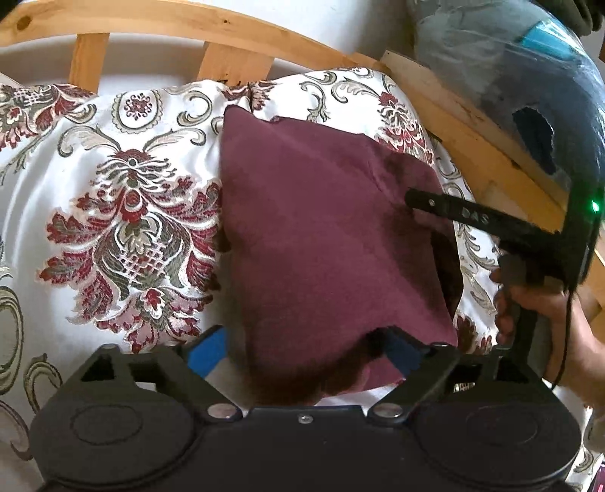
[request] Which would the camera see as farther away: the surface at (181, 124) or the surface at (466, 263)? Reply in plain English.
[reply] The surface at (466, 263) is deeper.
[request] Find the depth of the surface at (137, 291). Round it. Reply in plain English.
[reply] Depth: 17 centimeters.
[request] If you stretched a string from the surface at (181, 124) straight to the surface at (416, 388), how long would it be? Round it. Reply in plain English.
[reply] My estimate is 33 centimeters.
[request] What is the true 3D distance from the surface at (204, 170) to the surface at (210, 70)? Round it. Reply in plain English.
[reply] My estimate is 22 centimeters.
[request] Quick one: depth of the surface at (416, 388)? Round it. Reply in plain English.
[reply] 7 centimeters or so.
[request] the depth at the surface at (210, 70)? Round it. Reply in plain English.
[reply] About 32 centimeters.
[request] Work out how far the surface at (137, 291) is from the surface at (466, 263). Round it. Reply in plain English.
[reply] Straight line: 40 centimeters.
[request] Estimate the camera's range to the surface at (204, 170). Round it. Reply in plain English.
[reply] It's about 23 centimeters away.
